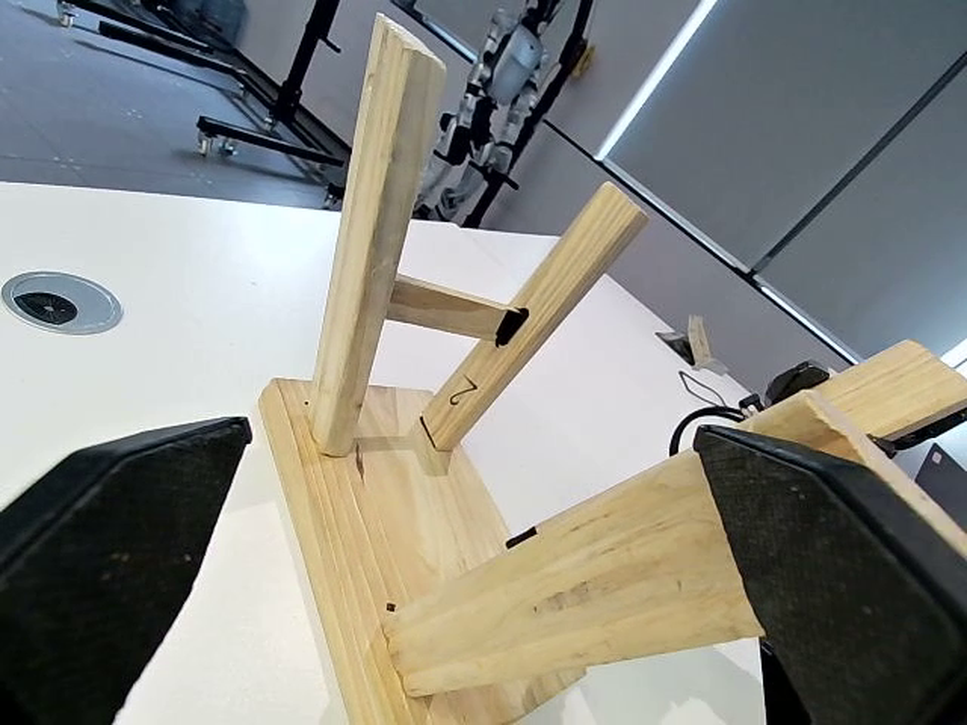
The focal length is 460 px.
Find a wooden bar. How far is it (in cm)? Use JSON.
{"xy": [404, 74], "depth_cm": 16.3}
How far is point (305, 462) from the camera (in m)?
0.270
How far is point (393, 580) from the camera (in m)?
0.245
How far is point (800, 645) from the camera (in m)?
0.068
